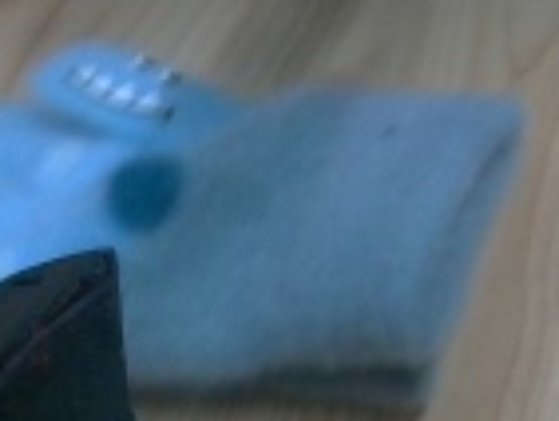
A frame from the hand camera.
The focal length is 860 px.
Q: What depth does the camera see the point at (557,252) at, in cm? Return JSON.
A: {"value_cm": 17}
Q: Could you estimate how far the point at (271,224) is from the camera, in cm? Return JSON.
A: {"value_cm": 17}
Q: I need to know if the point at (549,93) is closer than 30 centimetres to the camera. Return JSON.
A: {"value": true}
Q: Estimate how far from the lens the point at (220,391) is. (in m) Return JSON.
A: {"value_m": 0.16}
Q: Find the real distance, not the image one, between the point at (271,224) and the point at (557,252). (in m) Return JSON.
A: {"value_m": 0.06}
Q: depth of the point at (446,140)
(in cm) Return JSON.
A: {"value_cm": 18}
